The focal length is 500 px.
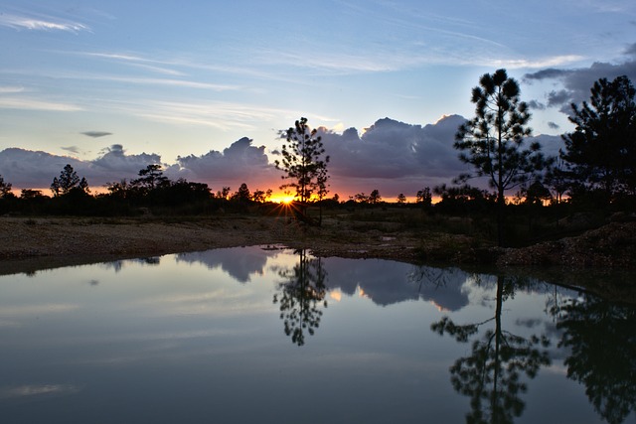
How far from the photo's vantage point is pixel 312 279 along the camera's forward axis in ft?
52.9

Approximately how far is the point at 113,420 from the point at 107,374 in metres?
1.57

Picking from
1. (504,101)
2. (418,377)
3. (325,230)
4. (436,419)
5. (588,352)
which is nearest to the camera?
(436,419)

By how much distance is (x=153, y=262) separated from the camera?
19.2m

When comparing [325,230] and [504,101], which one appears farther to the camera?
[325,230]

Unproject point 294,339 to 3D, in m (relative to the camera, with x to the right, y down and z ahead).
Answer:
(-0.40, 2.20, 8.64)

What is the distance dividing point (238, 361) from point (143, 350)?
165 cm

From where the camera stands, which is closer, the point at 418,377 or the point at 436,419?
the point at 436,419

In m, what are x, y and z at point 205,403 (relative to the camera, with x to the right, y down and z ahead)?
(-1.26, 2.15, 5.60)

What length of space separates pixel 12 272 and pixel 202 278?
5.90 metres

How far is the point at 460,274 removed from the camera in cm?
1755

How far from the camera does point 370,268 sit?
18750mm

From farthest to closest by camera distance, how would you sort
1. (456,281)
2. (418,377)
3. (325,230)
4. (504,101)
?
(325,230) → (504,101) → (456,281) → (418,377)

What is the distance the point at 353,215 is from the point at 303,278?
4130 centimetres

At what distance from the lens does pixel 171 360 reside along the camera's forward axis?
23.7ft

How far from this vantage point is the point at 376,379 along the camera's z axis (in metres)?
6.52

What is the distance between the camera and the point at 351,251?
24891 millimetres

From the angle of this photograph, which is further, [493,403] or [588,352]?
[588,352]

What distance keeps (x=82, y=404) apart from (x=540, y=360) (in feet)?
20.7

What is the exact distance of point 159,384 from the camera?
244 inches

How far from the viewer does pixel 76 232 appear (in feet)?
76.8

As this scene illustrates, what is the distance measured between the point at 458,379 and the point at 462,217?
140ft

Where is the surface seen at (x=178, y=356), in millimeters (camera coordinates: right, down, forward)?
(-2067, 2148, 7402)
